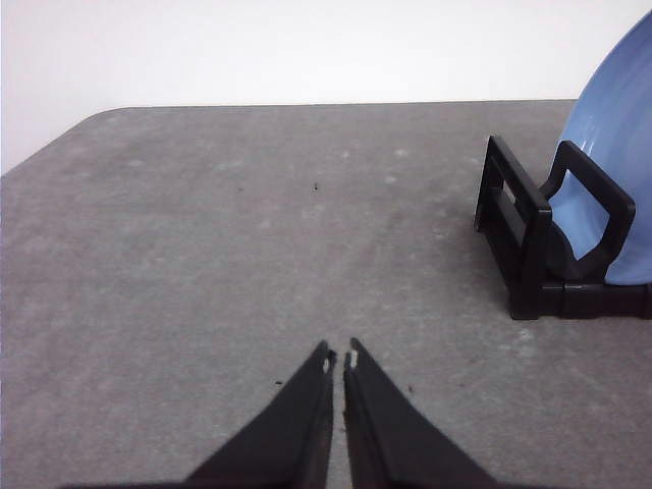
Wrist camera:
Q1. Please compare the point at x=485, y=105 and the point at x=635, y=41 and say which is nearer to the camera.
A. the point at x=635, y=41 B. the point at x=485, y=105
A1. A

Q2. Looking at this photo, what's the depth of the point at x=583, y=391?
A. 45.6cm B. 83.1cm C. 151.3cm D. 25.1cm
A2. D

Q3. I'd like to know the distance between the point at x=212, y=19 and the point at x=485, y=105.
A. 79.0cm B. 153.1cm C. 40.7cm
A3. C

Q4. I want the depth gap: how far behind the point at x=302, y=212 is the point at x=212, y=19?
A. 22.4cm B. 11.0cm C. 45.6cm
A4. A

